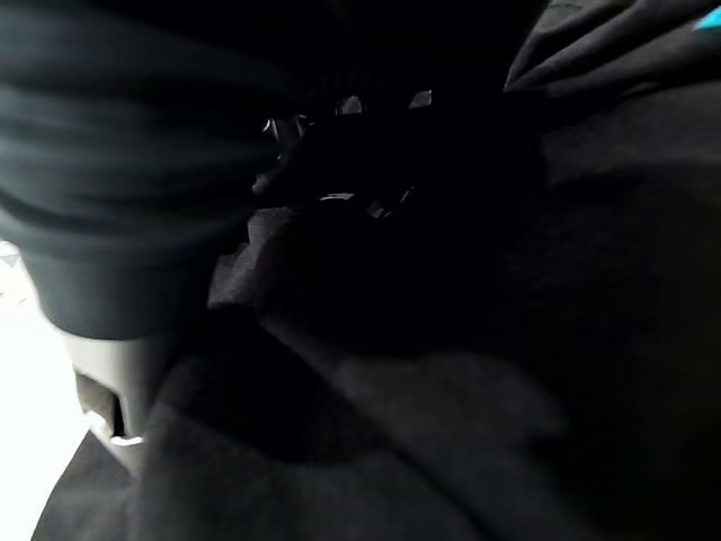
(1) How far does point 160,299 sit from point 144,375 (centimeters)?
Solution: Around 1.8 centimeters.
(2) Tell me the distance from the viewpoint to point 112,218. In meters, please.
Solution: Around 0.062 meters.
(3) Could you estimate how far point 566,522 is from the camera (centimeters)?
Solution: Around 6.9 centimeters.
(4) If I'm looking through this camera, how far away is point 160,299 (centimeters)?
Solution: Around 6.6 centimeters.
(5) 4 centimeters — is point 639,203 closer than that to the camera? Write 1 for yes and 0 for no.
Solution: 0
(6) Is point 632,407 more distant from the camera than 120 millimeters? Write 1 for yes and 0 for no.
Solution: 0
